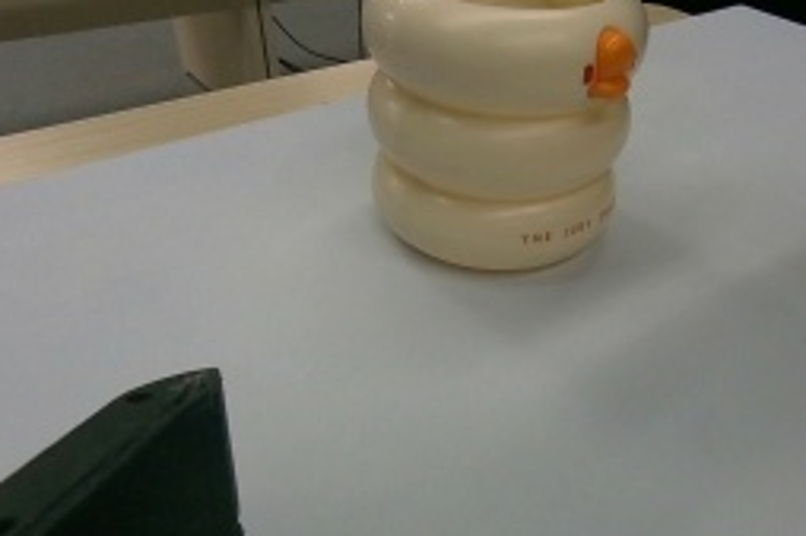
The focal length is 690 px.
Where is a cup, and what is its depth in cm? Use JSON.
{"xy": [502, 112], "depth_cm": 23.1}
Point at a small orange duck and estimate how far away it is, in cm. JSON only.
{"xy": [610, 61], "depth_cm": 22.4}
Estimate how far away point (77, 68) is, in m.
2.013
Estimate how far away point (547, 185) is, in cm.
25.0
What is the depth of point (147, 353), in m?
0.236
